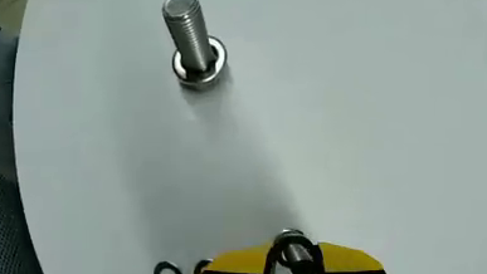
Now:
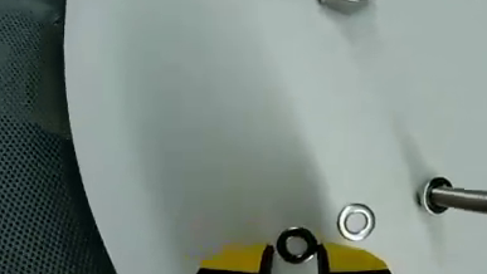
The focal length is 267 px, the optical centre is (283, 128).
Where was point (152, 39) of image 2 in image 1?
[65, 124]
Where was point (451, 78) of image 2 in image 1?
[307, 138]
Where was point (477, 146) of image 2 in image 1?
[341, 203]
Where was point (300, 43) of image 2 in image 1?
[161, 124]
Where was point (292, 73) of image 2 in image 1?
[154, 152]
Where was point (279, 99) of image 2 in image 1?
[144, 174]
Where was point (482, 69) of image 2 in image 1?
[352, 121]
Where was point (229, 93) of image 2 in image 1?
[111, 169]
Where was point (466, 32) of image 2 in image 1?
[335, 84]
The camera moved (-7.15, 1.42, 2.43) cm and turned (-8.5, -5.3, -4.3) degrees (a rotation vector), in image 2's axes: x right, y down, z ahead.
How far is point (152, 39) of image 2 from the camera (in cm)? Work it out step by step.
In image 1: (65, 124)
Lens distortion: too large to triangulate
Depth by eye ≈ 13.9 cm
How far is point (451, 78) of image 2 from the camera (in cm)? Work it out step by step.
In image 1: (307, 138)
Lens distortion: too large to triangulate
Depth by eye ≈ 13.8 cm
